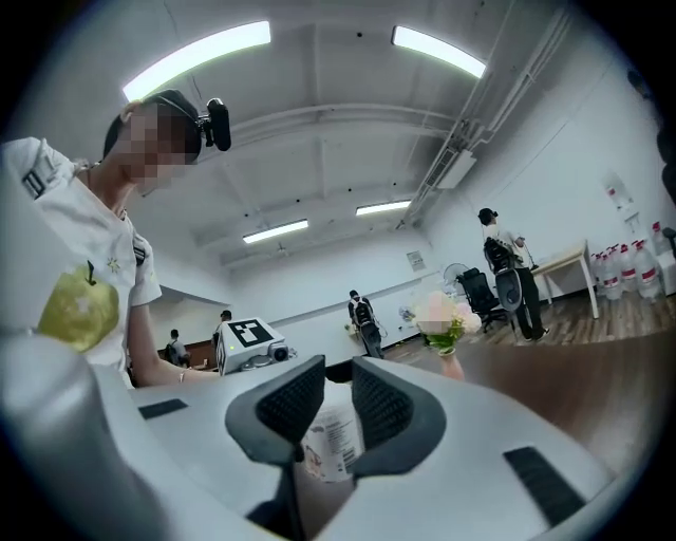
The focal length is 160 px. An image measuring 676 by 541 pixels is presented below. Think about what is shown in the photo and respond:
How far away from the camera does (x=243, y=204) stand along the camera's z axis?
2.436 metres

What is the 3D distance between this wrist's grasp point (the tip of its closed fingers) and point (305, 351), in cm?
374.5

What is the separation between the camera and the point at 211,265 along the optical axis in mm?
2954

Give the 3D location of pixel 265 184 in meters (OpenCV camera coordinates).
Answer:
(-1.169, -1.481, 2.243)

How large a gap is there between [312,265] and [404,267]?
2328mm

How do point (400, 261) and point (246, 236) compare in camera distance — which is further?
point (400, 261)

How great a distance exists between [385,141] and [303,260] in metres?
3.013

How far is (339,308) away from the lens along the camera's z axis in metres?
3.672

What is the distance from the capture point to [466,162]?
1951 mm

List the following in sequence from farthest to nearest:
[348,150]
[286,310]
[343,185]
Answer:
[286,310], [343,185], [348,150]

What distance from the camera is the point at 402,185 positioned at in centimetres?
313.7

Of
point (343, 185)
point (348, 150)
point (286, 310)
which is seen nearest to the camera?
point (348, 150)

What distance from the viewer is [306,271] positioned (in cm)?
382.7

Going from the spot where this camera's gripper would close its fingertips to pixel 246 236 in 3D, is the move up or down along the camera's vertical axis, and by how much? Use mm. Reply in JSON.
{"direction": "up", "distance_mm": 736}

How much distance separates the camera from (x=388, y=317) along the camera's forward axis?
3624 millimetres

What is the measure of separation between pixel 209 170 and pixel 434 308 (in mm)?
2843

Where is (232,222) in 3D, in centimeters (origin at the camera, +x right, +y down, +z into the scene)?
(-205.1, -105.0, 270.5)

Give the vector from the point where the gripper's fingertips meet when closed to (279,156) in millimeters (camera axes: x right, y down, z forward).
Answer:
(-834, -1760, 1795)

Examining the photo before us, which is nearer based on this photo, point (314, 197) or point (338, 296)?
point (314, 197)

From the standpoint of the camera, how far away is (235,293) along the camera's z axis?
11.812 ft

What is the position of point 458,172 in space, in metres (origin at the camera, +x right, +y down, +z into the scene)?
(2.190, -1.879, 2.193)

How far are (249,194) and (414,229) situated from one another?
4156 mm

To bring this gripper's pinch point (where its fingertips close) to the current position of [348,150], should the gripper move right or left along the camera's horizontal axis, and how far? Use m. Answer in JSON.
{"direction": "right", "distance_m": 0.160}

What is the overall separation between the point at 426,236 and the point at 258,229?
169.01 inches

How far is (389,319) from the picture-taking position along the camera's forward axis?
3614 mm

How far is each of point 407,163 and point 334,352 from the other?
4106 mm
